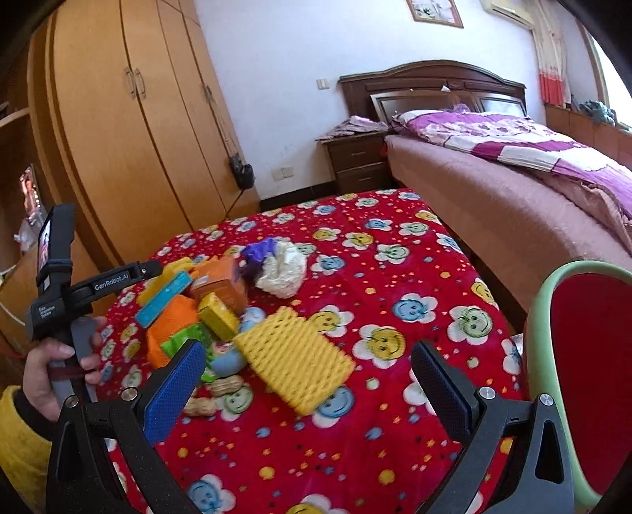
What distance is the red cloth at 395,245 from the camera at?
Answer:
It's about 27.1 centimetres away.
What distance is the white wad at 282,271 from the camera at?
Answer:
It's about 22.6 centimetres away.
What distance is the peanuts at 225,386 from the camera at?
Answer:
It's about 17.0 centimetres away.
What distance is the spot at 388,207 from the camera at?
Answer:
It's about 35.8 centimetres away.
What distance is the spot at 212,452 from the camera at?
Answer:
It's about 13.1 centimetres away.
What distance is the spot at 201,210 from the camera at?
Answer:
It's about 99.0 centimetres away.
